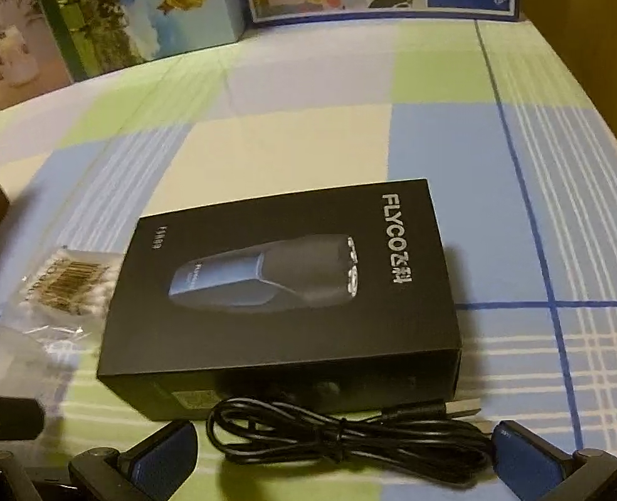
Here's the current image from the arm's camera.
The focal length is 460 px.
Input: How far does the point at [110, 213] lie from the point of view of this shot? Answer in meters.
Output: approximately 0.282 meters
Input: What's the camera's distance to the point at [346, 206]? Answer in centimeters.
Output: approximately 17.8 centimeters
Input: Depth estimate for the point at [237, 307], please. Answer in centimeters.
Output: approximately 15.6 centimeters
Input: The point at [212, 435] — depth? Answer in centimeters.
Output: approximately 15.3 centimeters
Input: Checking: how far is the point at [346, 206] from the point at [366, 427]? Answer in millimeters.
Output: approximately 82 millimeters
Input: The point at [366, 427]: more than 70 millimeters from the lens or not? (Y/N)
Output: Y
